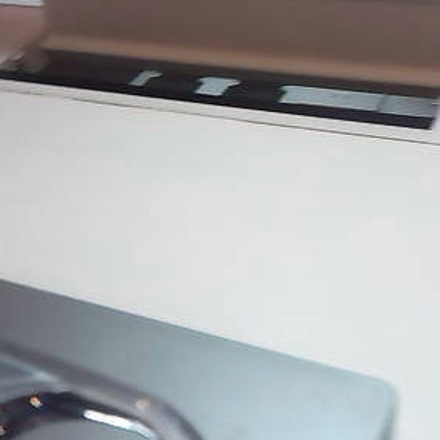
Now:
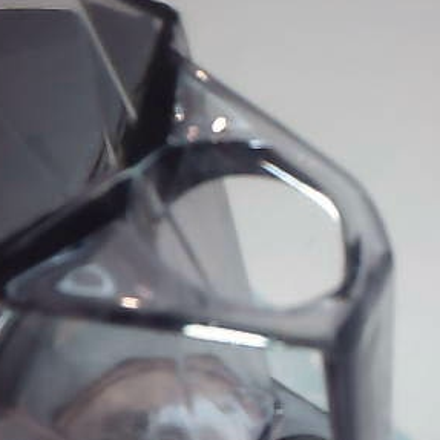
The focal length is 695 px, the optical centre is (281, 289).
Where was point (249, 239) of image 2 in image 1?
out of view
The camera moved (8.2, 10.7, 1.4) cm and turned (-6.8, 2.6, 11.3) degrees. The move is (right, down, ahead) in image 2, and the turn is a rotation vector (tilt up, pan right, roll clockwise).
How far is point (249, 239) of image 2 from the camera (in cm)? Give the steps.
In image 1: out of view, so can't triangulate
Depth by eye ≈ 21.5 cm
